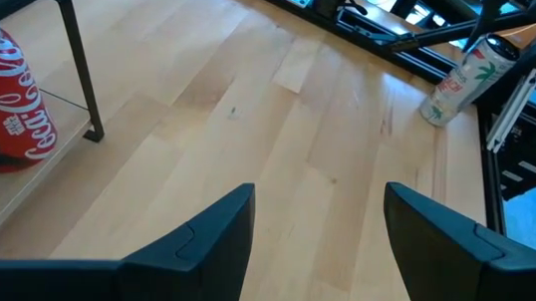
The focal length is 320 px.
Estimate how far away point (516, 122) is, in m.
0.623
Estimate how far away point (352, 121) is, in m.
0.497
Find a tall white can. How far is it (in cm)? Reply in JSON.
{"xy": [459, 83], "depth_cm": 48.5}
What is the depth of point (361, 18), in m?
0.630
